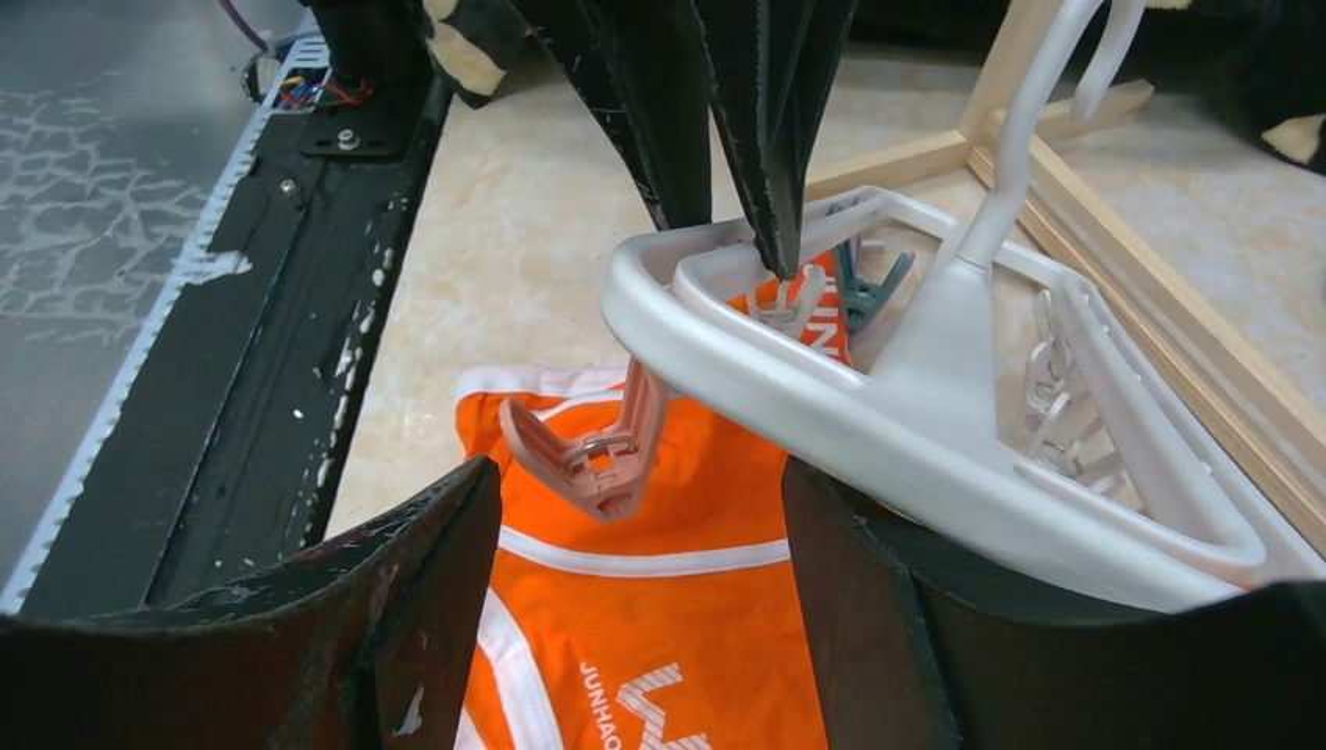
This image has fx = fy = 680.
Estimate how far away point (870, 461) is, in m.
0.101
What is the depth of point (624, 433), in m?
0.153
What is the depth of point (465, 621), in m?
0.121
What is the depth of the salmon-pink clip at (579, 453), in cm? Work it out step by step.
Real size ~ 3.0 cm
Opposite edges: (528, 470), (662, 427)
Size in the image = sqrt((662 - 528)**2 + (470 - 427)**2) = 141 px
Distance from the camera = focal length * real size / size in the image = 680 * 3.0 / 141 = 14.5 cm
